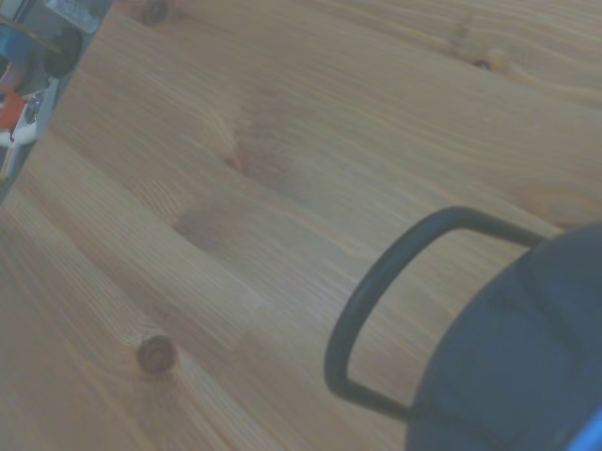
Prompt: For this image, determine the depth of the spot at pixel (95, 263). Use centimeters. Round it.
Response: 35

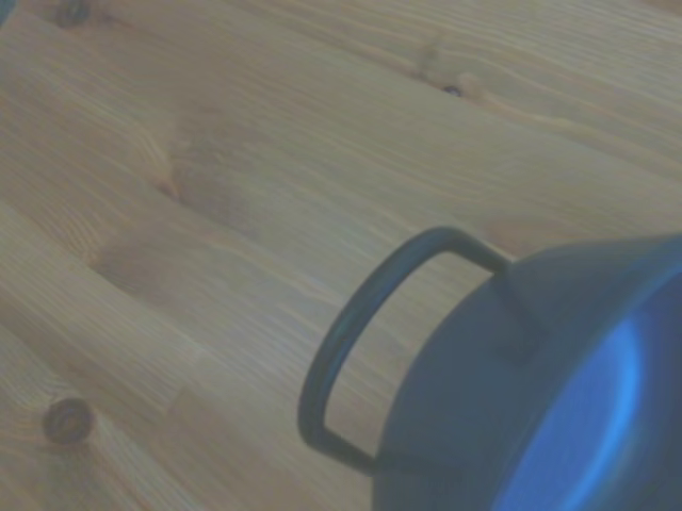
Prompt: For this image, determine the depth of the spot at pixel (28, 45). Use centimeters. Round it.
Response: 36

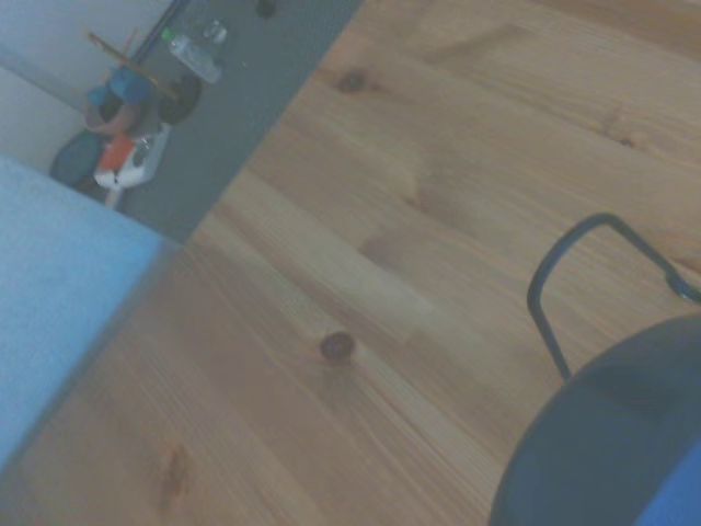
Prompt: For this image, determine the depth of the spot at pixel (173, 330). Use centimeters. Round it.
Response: 53

